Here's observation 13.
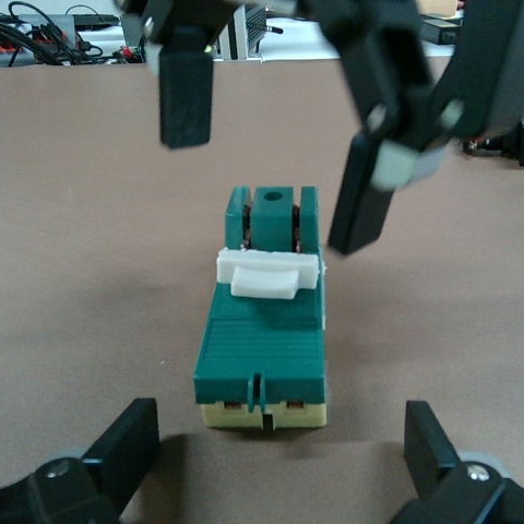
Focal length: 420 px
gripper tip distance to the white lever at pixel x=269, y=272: 6.1 centimetres
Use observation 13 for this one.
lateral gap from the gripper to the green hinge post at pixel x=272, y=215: left 0.5 centimetres
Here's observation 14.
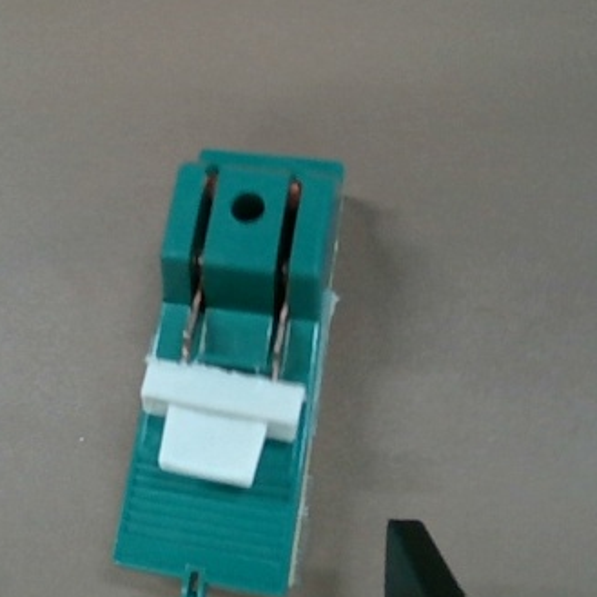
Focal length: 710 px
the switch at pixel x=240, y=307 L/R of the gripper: right
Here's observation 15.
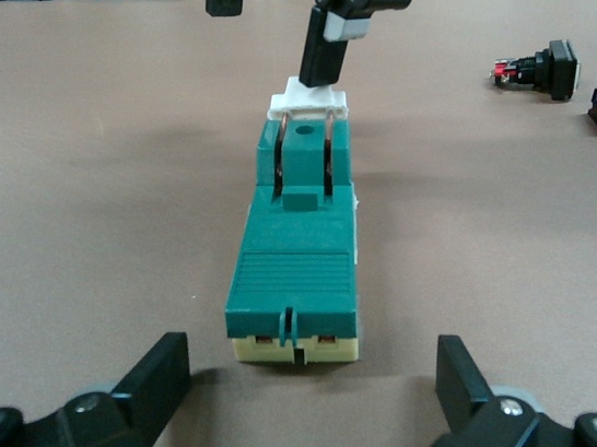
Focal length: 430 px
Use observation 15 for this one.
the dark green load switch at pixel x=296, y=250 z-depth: 15.7 centimetres
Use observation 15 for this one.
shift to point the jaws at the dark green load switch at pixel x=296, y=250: left 0.5 centimetres / up 4.4 centimetres
